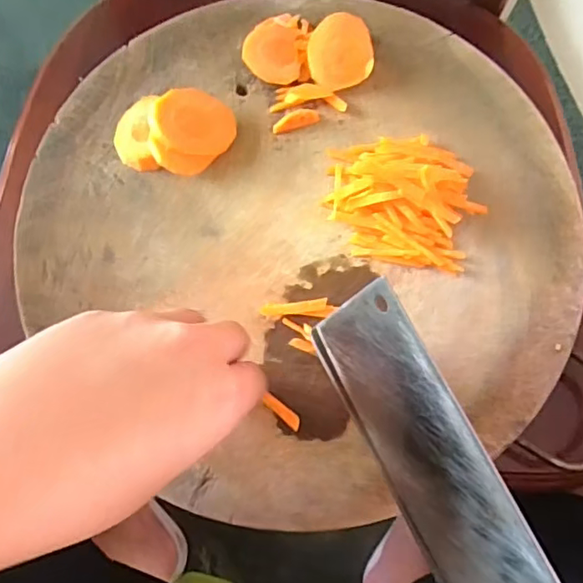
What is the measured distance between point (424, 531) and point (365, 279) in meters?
0.142

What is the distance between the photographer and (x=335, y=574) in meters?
0.761

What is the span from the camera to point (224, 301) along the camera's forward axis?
1.096 ft

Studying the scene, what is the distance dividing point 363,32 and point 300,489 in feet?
0.918

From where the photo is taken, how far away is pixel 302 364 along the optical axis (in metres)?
0.326

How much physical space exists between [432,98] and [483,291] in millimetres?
134

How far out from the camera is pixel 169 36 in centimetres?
38.6

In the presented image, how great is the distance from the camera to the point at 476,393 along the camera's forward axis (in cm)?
31.9

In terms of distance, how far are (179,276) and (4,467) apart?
18.0cm

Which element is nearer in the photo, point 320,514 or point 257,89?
point 320,514

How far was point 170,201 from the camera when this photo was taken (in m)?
0.352

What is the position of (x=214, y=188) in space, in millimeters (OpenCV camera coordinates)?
(-49, -65, 355)

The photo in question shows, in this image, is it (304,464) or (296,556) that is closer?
(304,464)

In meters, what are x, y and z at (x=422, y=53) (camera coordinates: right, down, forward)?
(0.088, -0.161, 0.380)

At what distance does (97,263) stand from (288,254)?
4.56 inches

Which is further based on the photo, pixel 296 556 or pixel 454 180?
pixel 296 556

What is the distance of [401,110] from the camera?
1.215 feet

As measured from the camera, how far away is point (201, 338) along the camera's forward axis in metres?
0.222

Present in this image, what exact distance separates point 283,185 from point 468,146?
0.400ft

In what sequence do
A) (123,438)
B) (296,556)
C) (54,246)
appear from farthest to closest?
(296,556)
(54,246)
(123,438)

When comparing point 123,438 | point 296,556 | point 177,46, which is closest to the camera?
point 123,438

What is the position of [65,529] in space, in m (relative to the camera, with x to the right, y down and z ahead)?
(-0.073, 0.077, 0.181)

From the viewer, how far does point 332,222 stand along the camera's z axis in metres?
0.347
